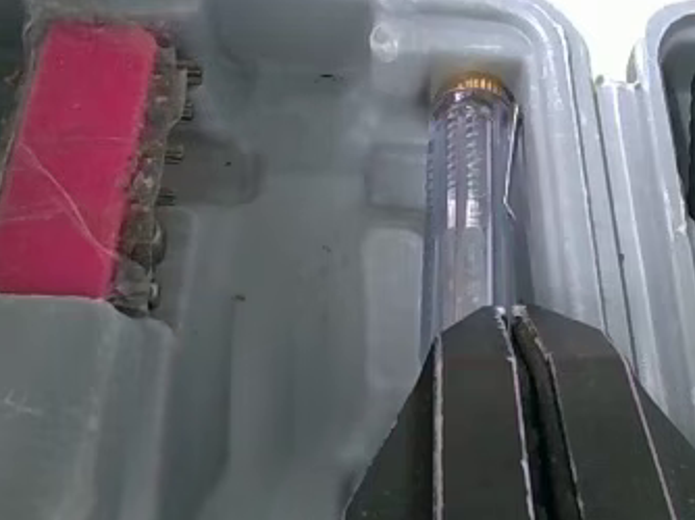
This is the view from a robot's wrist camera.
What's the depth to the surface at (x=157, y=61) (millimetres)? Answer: 123 millimetres
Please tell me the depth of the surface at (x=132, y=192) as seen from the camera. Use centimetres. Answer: 11 centimetres
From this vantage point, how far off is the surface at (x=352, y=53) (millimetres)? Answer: 133 millimetres
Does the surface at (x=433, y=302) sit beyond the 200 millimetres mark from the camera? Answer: no
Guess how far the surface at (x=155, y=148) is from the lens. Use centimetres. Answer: 12 centimetres
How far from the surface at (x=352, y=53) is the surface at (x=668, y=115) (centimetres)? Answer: 5 centimetres
